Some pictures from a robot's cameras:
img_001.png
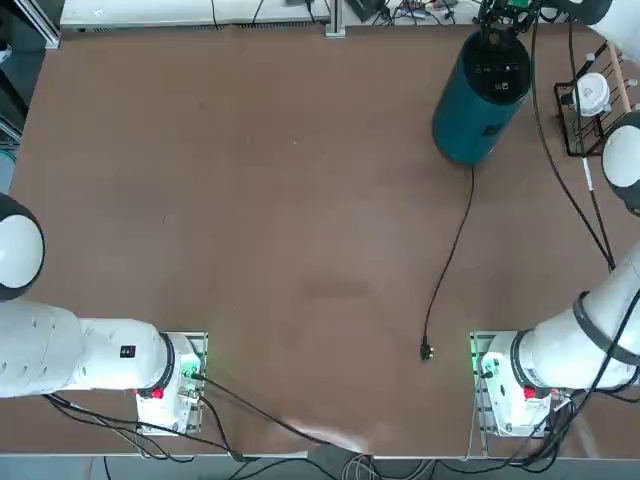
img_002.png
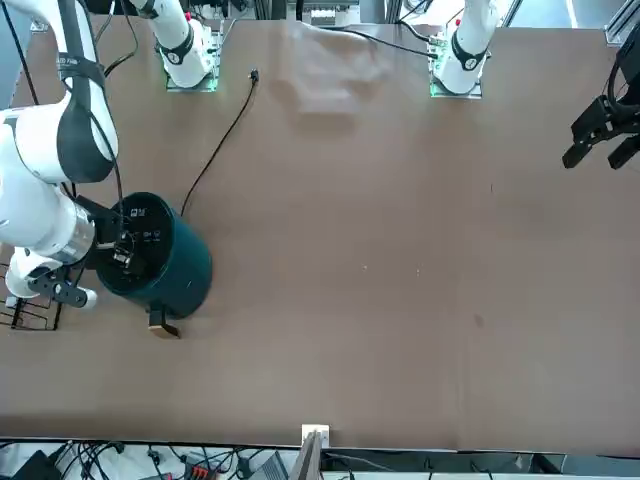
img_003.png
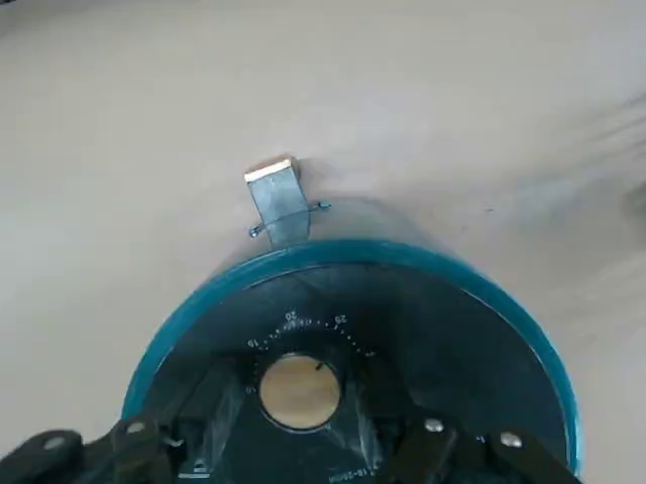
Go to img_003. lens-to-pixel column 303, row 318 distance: 16 cm
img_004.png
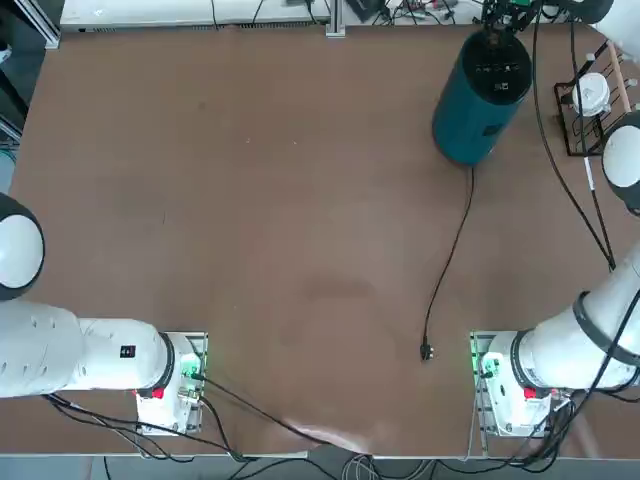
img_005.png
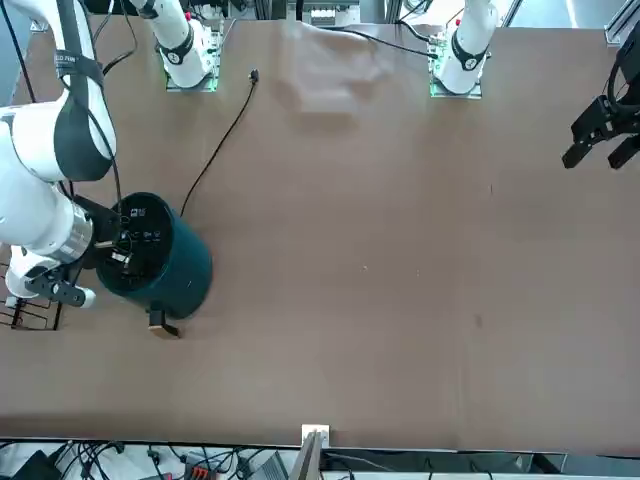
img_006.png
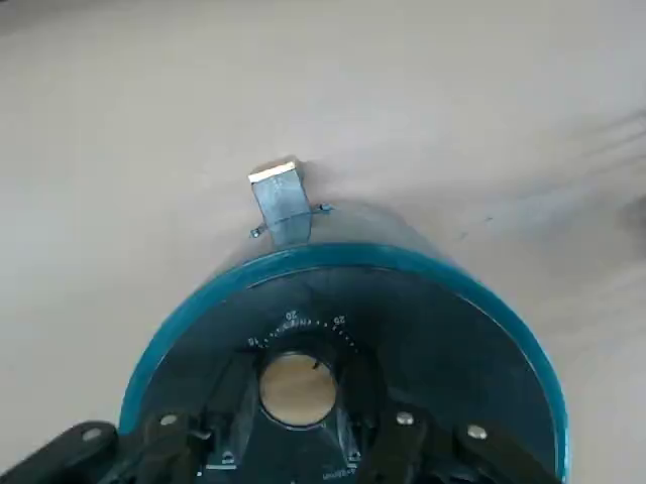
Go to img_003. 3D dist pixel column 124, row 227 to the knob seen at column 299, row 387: 36 cm
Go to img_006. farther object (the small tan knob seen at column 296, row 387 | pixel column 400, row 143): Pixel column 400, row 143
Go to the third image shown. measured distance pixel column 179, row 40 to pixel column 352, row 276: 36 cm
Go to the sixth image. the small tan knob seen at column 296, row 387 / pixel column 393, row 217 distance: 28 cm
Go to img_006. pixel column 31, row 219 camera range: 43 cm
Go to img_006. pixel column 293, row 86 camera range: 40 cm
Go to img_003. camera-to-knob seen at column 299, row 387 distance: 14 cm
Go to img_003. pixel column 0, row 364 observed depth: 45 cm
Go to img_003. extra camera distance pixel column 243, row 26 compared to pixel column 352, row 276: 23 cm
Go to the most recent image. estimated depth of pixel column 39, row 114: 41 cm
